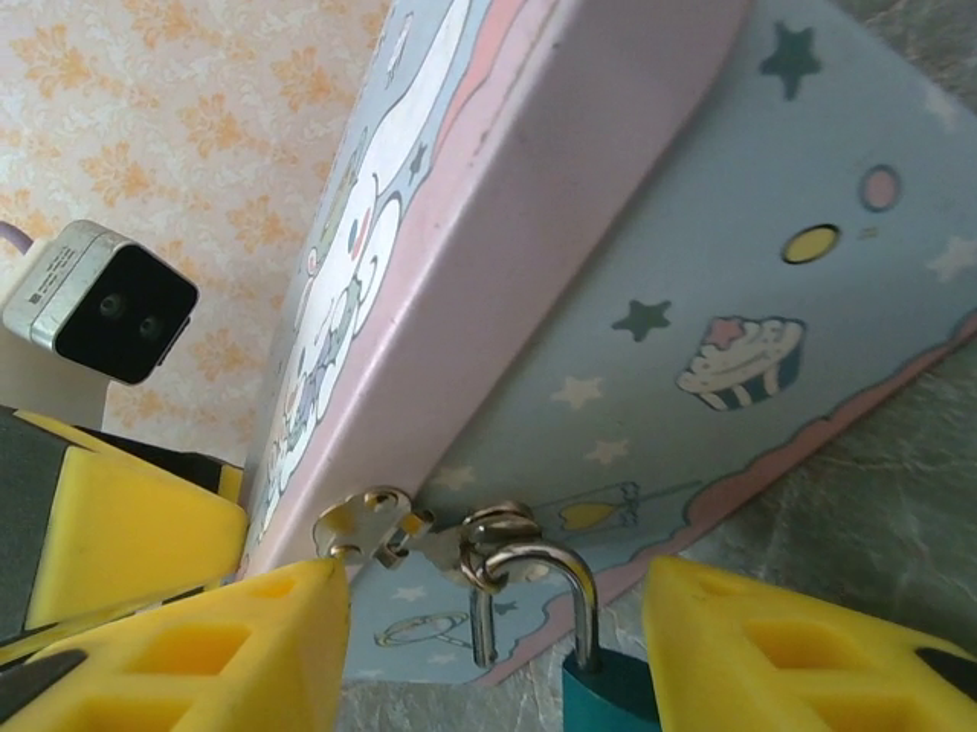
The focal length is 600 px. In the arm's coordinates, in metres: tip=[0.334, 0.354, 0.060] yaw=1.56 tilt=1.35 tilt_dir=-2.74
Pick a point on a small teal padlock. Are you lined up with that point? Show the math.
Small teal padlock: pixel (608, 693)
Spot straight below the gripper: (502, 586)
Error right in the picture: about -0.001 m
Error up in the picture: about -0.013 m
Picture right, in the arm's axes = (cos(yaw), sin(yaw)) = (cos(1.56), sin(1.56)) = (0.011, 1.000)
Picture up, in the arm's axes = (-sin(yaw), cos(yaw)) = (-1.000, 0.011)
Move = error right * picture right + error up * picture up = -0.001 * (0.011, 1.000) + (-0.013) * (-1.000, 0.011) = (0.013, -0.001) m
New position = tip + move = (0.334, 0.354) + (0.013, -0.001) = (0.347, 0.353) m
Length of the move = sqrt(0.013^2 + (-0.001)^2) = 0.013 m
Lined up (within 0.02 m)? 0.013 < 0.02, so yes
